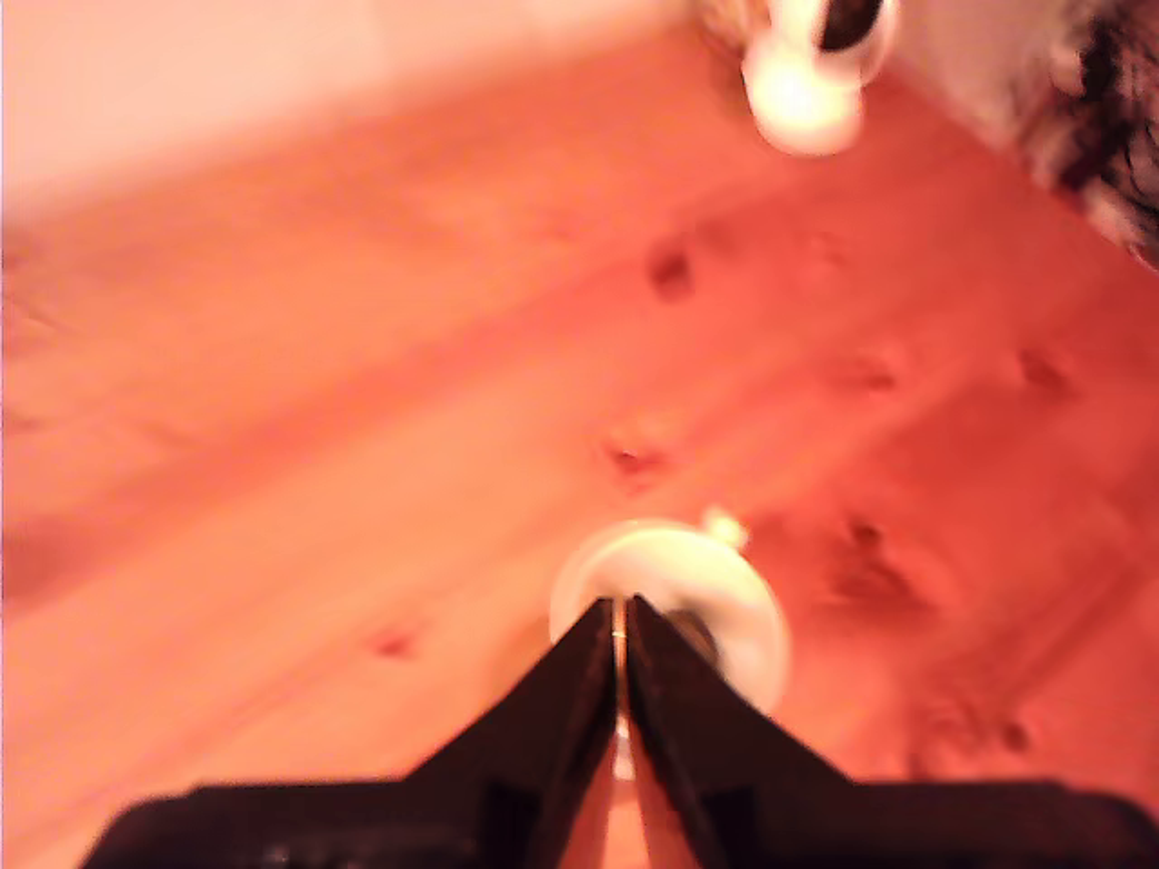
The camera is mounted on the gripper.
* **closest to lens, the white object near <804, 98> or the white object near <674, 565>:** white object near <674, 565>
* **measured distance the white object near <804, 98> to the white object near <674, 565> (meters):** 0.39
